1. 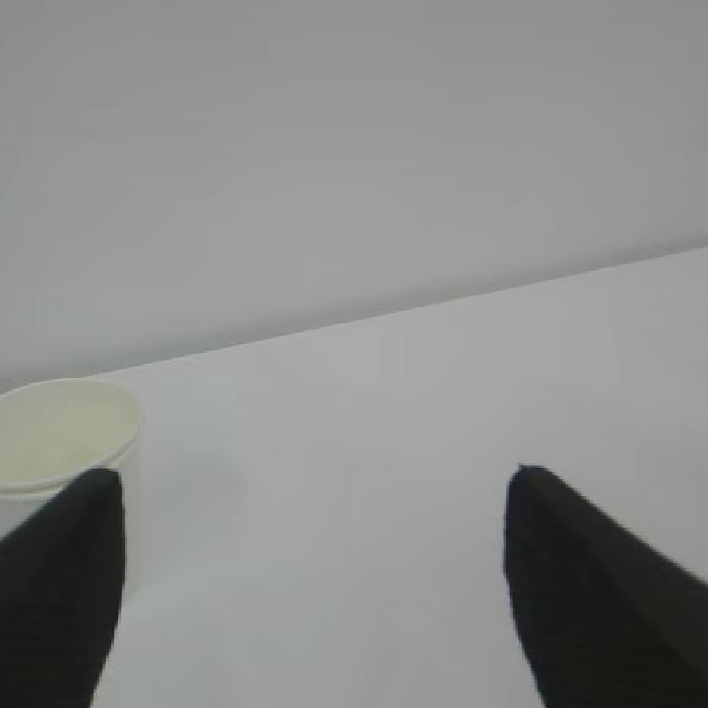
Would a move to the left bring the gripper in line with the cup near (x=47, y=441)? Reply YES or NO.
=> YES
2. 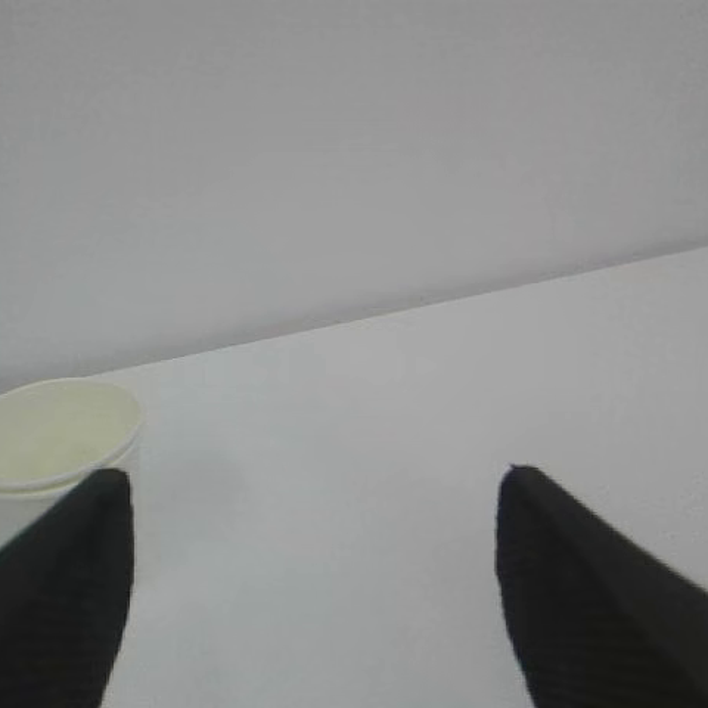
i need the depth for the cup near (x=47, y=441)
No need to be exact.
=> 309 mm
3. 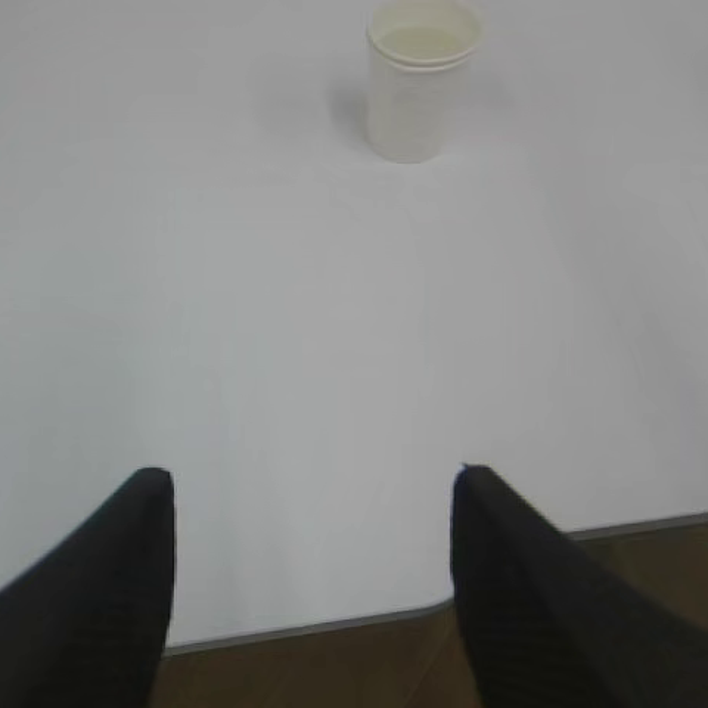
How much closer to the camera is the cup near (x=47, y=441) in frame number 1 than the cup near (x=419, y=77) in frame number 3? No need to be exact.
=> 117 mm
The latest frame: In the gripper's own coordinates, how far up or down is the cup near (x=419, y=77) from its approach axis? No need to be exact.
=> 58 mm up
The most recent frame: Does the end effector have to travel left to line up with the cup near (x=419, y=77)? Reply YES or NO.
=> NO
